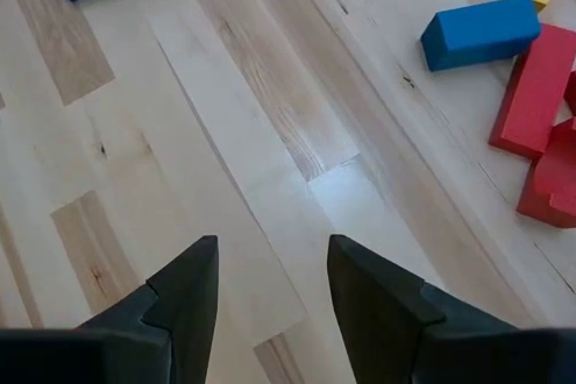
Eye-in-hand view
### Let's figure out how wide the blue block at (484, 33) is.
About 4.0 cm

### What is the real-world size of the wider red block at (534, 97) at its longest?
About 9.2 cm

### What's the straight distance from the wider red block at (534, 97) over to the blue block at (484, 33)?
About 5.4 cm

